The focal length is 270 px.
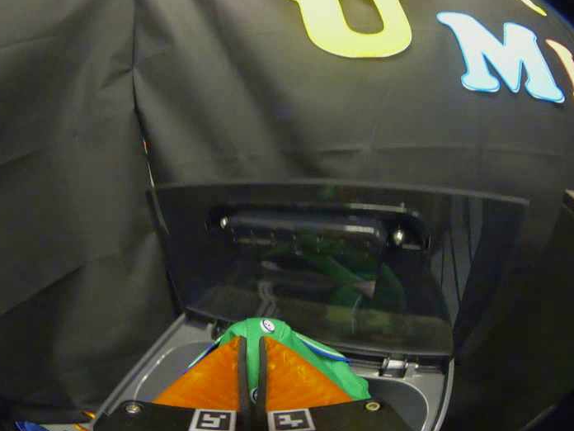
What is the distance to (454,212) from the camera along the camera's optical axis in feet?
0.592

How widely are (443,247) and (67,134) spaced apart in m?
0.731

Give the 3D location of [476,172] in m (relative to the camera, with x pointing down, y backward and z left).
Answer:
(-0.134, -0.577, -0.504)

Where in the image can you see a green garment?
(329, 367)

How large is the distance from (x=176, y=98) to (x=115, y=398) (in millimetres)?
715

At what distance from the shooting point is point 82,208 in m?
0.513

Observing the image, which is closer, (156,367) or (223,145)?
(156,367)

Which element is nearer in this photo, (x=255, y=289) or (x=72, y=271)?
(x=255, y=289)

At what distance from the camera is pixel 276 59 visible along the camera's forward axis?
570mm

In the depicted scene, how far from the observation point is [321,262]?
24.0cm

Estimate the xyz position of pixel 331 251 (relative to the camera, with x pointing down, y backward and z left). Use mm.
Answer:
(35, -227, -38)

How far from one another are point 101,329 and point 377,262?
738 mm

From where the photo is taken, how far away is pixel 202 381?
0.283 feet

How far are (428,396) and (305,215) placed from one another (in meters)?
0.267

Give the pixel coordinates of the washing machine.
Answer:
(427,404)

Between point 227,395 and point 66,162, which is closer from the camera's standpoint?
point 227,395

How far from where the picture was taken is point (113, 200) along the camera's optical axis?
572mm

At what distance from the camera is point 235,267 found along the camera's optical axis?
28.0 cm

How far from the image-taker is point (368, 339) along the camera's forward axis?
273mm
